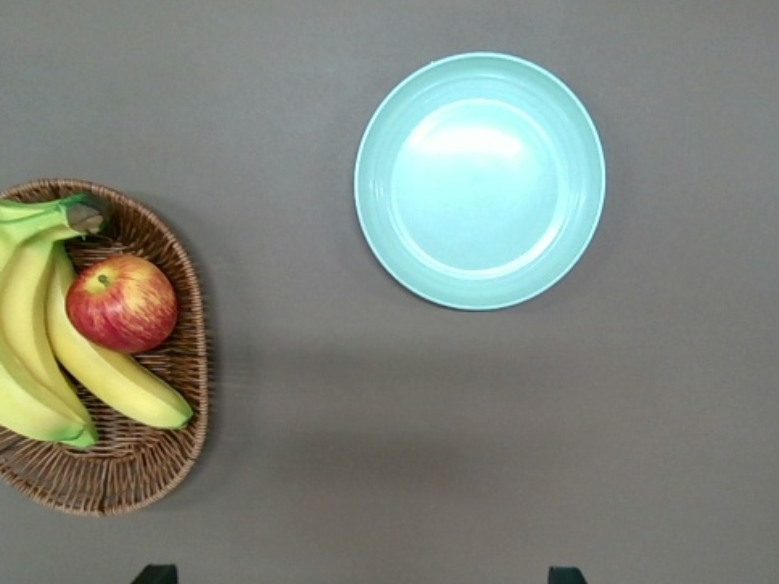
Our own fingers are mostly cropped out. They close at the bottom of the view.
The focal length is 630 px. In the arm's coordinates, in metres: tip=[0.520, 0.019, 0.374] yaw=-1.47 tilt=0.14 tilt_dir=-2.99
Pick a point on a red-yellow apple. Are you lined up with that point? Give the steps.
Red-yellow apple: at (121, 301)
Spot straight below the gripper: (387, 316)
Error right in the image ≈ -0.194 m
Error up in the image ≈ 0.029 m
Image right, in the arm's axes = (cos(yaw), sin(yaw)) = (cos(-1.47), sin(-1.47)) = (0.101, -0.995)
Image up, in the arm's axes = (-sin(yaw), cos(yaw)) = (0.995, 0.101)
Move = error right × image right + error up × image up = -0.194 × (0.101, -0.995) + 0.029 × (0.995, 0.101) = (0.009, 0.196) m
New position = tip + move = (0.520, 0.019) + (0.009, 0.196) = (0.529, 0.215) m
Length of the move = √(0.009² + 0.196²) = 0.196 m
Lined up (within 0.02 m)? 0.196 ≥ 0.02, so no
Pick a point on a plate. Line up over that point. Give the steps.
Plate: at (480, 180)
Spot straight below the gripper: (387, 316)
Error right in the image ≈ 0.078 m
Error up in the image ≈ 0.110 m
Image right, in the arm's axes = (cos(yaw), sin(yaw)) = (cos(-1.47), sin(-1.47)) = (0.101, -0.995)
Image up, in the arm's axes = (-sin(yaw), cos(yaw)) = (0.995, 0.101)
Move = error right × image right + error up × image up = 0.078 × (0.101, -0.995) + 0.110 × (0.995, 0.101) = (0.117, -0.067) m
New position = tip + move = (0.520, 0.019) + (0.117, -0.067) = (0.637, -0.048) m
Length of the move = √(0.117² + (-0.067)²) = 0.135 m
Lined up before moving (within 0.02 m)? 0.135 ≥ 0.02, so no
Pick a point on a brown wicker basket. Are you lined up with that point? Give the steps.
Brown wicker basket: at (136, 462)
Spot straight below the gripper: (387, 316)
Error right in the image ≈ -0.223 m
Error up in the image ≈ -0.121 m
Image right, in the arm's axes = (cos(yaw), sin(yaw)) = (cos(-1.47), sin(-1.47)) = (0.101, -0.995)
Image up, in the arm's axes = (-sin(yaw), cos(yaw)) = (0.995, 0.101)
Move = error right × image right + error up × image up = -0.223 × (0.101, -0.995) + (-0.121) × (0.995, 0.101) = (-0.143, 0.210) m
New position = tip + move = (0.520, 0.019) + (-0.143, 0.210) = (0.377, 0.229) m
Length of the move = √((-0.143)² + 0.210²) = 0.254 m
Lined up (within 0.02 m)? 0.254 ≥ 0.02, so no
